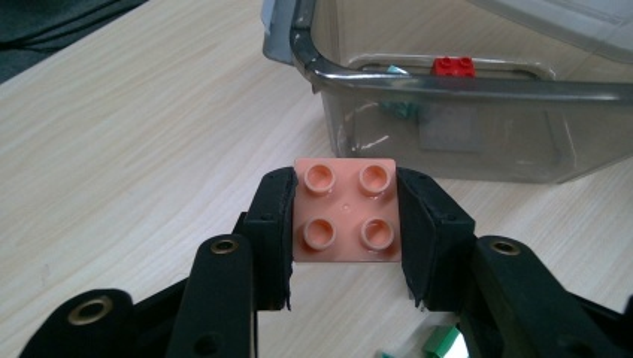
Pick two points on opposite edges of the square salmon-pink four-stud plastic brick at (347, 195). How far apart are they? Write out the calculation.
Real span ≈ 3.6 cm
Endpoints: (347, 158), (347, 261)
Span in the image = 261 − 158 = 103 px
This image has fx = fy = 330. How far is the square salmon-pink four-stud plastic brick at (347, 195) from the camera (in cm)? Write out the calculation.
Depth = focal length × real span / span in the image = 330 × 3.6 / 103 = 11.5 cm
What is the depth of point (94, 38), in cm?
35.1
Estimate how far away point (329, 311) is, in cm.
22.6
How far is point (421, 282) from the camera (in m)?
0.081
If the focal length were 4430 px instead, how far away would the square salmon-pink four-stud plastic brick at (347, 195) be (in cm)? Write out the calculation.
Depth = focal length × real span / span in the image = 4430 × 3.6 / 103 = 154.8 cm
